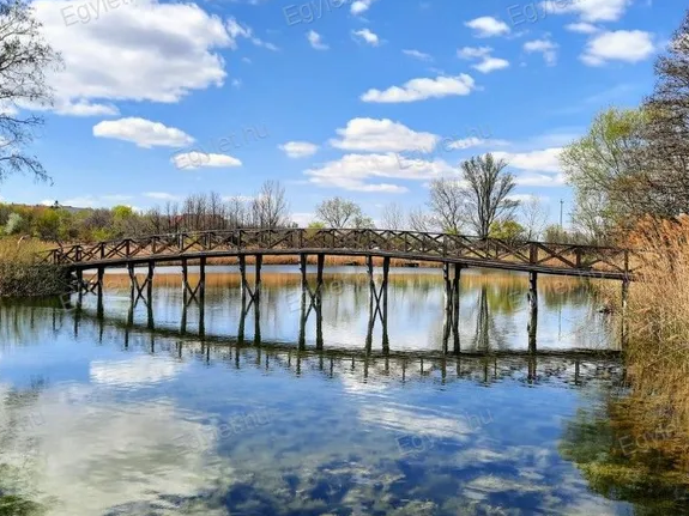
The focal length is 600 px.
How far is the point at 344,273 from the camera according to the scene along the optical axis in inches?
1984

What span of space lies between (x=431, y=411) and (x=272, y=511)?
4.71 meters

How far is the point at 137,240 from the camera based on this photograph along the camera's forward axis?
99.0ft

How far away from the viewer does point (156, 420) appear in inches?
368

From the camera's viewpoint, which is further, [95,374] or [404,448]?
[95,374]

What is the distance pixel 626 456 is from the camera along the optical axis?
772 centimetres

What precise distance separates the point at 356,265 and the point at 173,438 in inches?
2040

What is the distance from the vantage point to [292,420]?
9514mm

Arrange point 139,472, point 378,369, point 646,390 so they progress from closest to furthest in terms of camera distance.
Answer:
point 139,472, point 646,390, point 378,369

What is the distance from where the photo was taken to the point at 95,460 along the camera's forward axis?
7.51m

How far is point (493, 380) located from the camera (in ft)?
42.4

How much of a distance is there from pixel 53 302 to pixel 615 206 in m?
28.6

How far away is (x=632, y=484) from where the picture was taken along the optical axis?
6835 mm

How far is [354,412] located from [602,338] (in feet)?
38.3

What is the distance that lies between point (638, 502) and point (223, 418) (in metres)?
5.97

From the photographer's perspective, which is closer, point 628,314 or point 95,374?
point 95,374

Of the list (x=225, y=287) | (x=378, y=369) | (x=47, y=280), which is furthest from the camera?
(x=225, y=287)

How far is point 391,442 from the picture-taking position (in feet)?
27.8

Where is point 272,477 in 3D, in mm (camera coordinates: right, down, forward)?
(-840, 2563, 7029)

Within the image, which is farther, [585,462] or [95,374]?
[95,374]

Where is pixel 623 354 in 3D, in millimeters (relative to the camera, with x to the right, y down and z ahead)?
(7284, 2534, 15654)

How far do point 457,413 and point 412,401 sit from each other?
1.11 metres

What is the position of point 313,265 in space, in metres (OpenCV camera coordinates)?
(-2.90, 0.68, 56.44)
